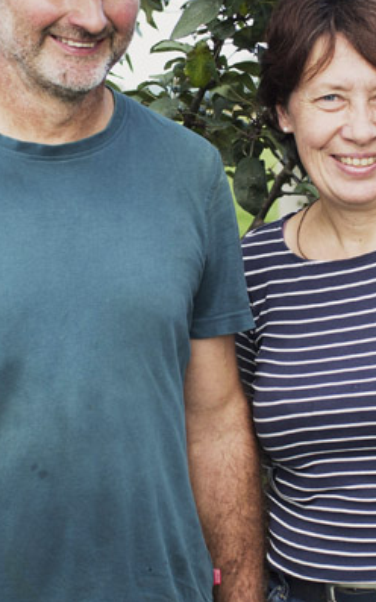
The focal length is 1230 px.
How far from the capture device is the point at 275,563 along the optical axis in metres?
1.92

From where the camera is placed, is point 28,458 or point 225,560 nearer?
point 28,458

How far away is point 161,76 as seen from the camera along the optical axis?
7.40ft

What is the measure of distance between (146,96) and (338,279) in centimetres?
56

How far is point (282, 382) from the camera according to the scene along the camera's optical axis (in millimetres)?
1865

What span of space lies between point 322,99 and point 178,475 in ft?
1.99

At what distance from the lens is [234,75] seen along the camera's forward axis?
2.20 meters

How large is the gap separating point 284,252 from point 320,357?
0.21 metres

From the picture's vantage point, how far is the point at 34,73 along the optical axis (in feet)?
5.49

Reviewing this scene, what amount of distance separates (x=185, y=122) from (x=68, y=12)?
621 mm

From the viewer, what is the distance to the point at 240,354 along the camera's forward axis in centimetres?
200

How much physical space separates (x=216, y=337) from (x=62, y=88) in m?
0.46

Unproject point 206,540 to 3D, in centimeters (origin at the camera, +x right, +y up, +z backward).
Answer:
(3, -38, -196)

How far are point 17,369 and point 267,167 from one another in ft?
3.22

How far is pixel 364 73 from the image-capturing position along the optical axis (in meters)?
1.83

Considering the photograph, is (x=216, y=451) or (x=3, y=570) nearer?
(x=3, y=570)

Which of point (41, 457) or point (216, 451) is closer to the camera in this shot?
point (41, 457)

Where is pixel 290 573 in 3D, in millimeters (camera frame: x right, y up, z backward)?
(155, -412, -1874)

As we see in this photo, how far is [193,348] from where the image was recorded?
6.21 feet

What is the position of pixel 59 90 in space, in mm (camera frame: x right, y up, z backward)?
(-176, 290, -1675)

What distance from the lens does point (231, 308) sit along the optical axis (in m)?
1.87
